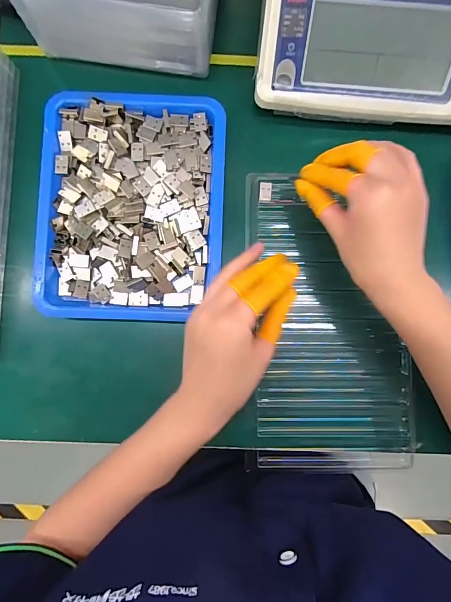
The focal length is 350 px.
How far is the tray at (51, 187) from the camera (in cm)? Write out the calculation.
Edges: (132, 94), (132, 321)
Real size ≈ 22.3 cm
Size in the image = 321 - 94 = 227 px
Distance from the camera = focal length * real size / size in the image = 350 * 22.3 / 227 = 34.4 cm
